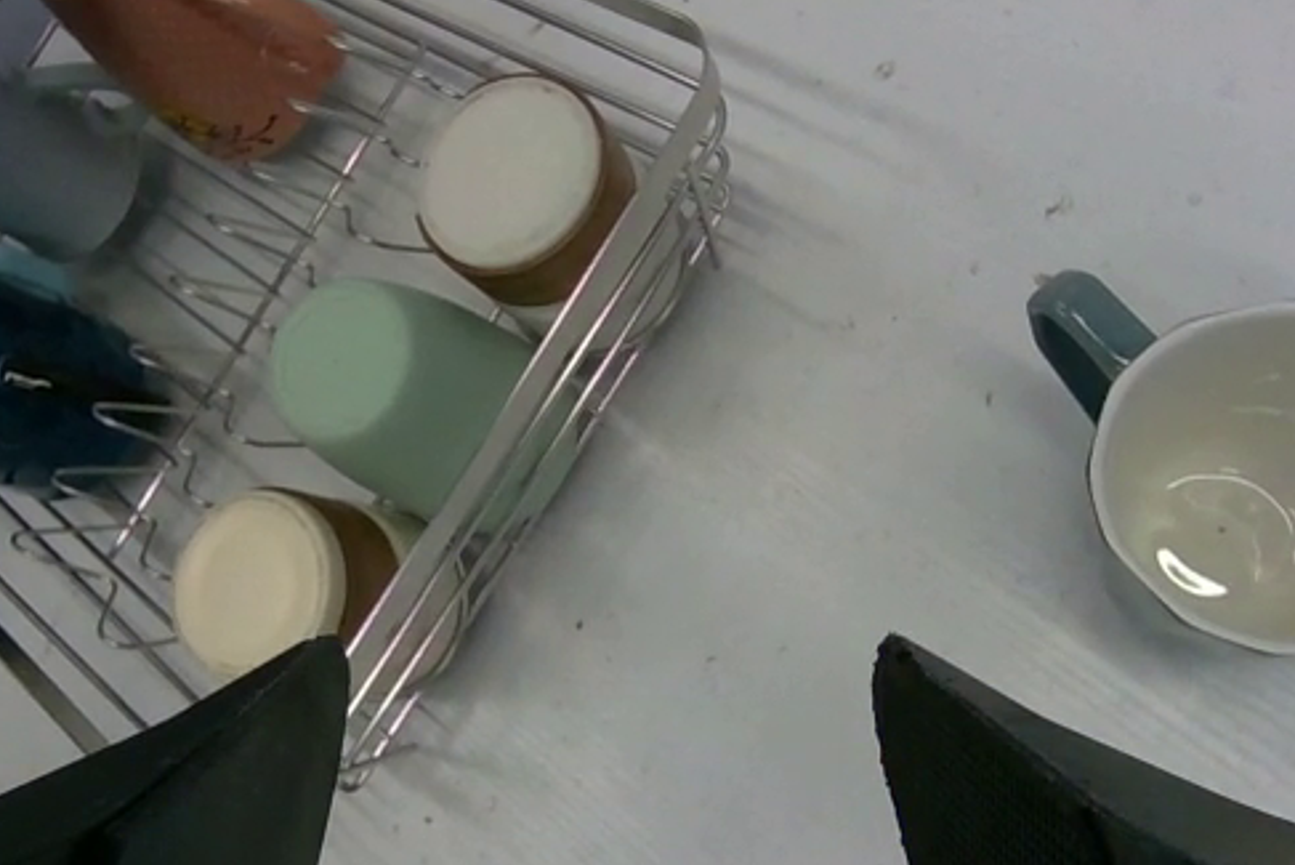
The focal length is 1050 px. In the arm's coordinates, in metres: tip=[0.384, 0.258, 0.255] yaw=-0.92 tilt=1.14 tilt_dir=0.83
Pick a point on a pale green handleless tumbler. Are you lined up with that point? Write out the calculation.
Pale green handleless tumbler: pixel (394, 381)
Where the gripper would land if it went straight down: (861, 698)
Error right in the picture ~ -0.109 m
Error up in the picture ~ 0.087 m
Picture right, in the arm's axes = (cos(yaw), sin(yaw)) = (cos(-0.92), sin(-0.92)) = (0.606, -0.796)
Picture up, in the arm's axes = (-sin(yaw), cos(yaw)) = (0.796, 0.606)
Move = error right * picture right + error up * picture up = -0.109 * (0.606, -0.796) + 0.087 * (0.796, 0.606) = (0.003, 0.139) m
Target = tip + move = (0.384, 0.258) + (0.003, 0.139) = (0.387, 0.397) m
Distance to move = sqrt(0.003**2 + 0.139**2) = 0.139 m
Lined up (within 0.02 m)? 0.139 >= 0.02, so no
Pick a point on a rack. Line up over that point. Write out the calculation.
Rack: pixel (442, 9)
Where the gripper would land if it went straight down: (861, 698)
Error right in the picture ~ -0.177 m
Error up in the picture ~ 0.322 m
Picture right, in the arm's axes = (cos(yaw), sin(yaw)) = (cos(-0.92), sin(-0.92)) = (0.606, -0.796)
Picture up, in the arm's axes = (-sin(yaw), cos(yaw)) = (0.796, 0.606)
Move = error right * picture right + error up * picture up = -0.177 * (0.606, -0.796) + 0.322 * (0.796, 0.606) = (0.149, 0.336) m
Target = tip + move = (0.384, 0.258) + (0.149, 0.336) = (0.533, 0.594) m
Distance to move = sqrt(0.149**2 + 0.336**2) = 0.368 m
Lined up before the move (within 0.02 m)? 0.368 >= 0.02, so no
